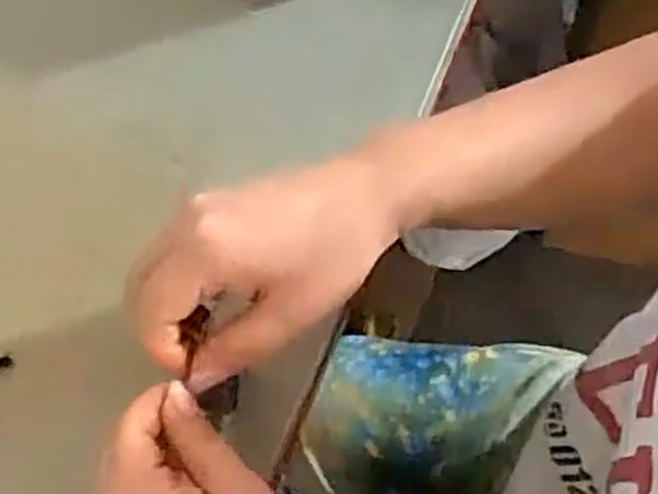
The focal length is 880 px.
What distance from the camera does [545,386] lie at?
593mm

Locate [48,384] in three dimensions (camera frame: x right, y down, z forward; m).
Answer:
(-0.149, 0.073, 0.455)

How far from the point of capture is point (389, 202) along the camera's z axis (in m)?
0.38

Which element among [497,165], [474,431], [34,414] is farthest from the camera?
[474,431]

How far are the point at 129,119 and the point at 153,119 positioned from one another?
0.56 inches

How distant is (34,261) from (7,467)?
11.8cm

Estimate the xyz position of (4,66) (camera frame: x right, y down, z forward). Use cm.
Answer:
(-20.3, -11.2, 55.1)

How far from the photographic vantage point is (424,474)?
58.8cm

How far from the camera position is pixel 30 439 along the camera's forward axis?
0.44 meters

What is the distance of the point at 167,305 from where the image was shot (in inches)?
14.38

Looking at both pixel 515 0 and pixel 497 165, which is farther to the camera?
pixel 515 0

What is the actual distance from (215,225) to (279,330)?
5.2 cm

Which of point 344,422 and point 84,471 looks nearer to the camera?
point 84,471

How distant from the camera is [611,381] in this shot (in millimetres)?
400

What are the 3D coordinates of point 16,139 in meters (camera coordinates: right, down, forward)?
(-0.187, -0.064, 0.522)

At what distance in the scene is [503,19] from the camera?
1412mm

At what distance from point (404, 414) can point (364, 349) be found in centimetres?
6.8

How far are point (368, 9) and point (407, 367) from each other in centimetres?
24.1

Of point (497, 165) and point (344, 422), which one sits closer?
point (497, 165)

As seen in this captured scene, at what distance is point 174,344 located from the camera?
1.236 ft

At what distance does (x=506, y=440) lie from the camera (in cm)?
58.3

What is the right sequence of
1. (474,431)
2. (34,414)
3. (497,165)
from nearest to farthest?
(497,165), (34,414), (474,431)

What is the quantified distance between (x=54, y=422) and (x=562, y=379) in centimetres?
33.9
